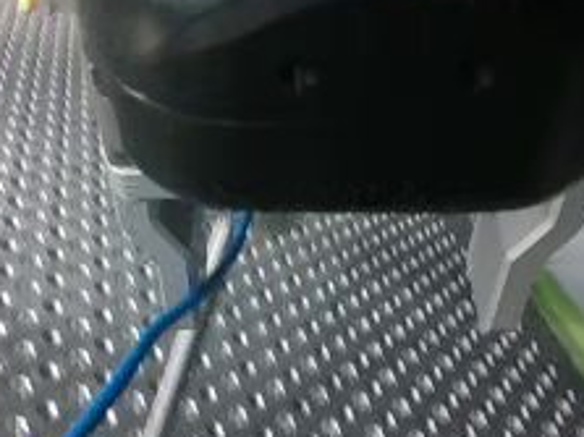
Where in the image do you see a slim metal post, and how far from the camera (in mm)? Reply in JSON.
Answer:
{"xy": [166, 401], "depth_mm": 233}

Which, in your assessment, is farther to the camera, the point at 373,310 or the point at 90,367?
the point at 373,310

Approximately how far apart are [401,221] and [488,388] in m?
0.176

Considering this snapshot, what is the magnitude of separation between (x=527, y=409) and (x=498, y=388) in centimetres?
1.6

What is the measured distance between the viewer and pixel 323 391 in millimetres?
334

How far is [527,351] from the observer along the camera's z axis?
0.435 metres

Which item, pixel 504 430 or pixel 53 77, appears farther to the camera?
pixel 53 77

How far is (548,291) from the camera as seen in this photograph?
1.719 feet

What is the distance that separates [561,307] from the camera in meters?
0.508

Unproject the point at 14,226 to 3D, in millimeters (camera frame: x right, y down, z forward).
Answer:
(-126, 4, 362)

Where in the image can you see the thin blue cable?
[106, 399]

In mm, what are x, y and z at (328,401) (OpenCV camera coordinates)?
(15, 76, 328)

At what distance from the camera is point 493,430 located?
35.4 cm

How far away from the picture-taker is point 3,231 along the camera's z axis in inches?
13.90

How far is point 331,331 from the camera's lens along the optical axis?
378mm

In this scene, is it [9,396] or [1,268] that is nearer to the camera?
[9,396]

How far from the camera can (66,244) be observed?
361mm

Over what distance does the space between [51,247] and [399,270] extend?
0.204m

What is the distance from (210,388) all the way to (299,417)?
0.037 metres
